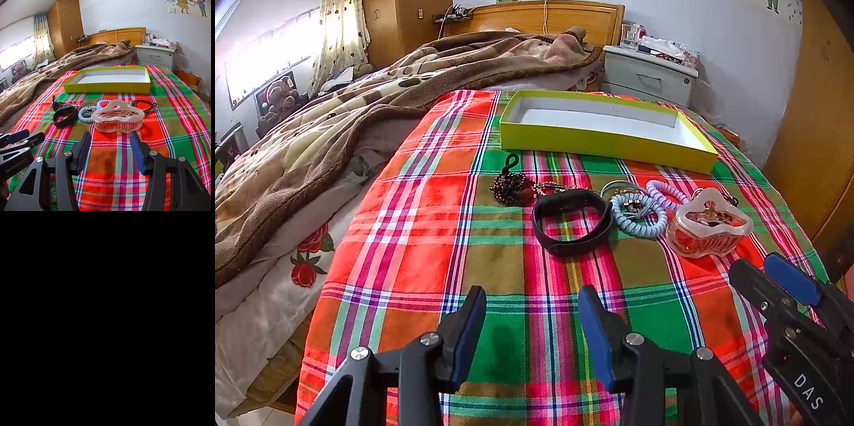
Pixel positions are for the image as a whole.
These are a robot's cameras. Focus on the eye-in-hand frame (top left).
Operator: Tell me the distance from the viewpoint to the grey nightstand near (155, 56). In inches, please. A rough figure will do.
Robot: It's about 31 inches away.
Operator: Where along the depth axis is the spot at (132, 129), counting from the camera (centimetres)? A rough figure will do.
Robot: Close to 17 centimetres.
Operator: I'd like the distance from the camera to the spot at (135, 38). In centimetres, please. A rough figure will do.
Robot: Estimated at 111 centimetres.
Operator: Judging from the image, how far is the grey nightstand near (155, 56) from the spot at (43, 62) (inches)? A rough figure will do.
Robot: approx 95 inches
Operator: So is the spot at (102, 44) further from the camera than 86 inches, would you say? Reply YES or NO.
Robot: NO
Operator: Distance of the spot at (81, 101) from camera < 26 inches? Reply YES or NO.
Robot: YES
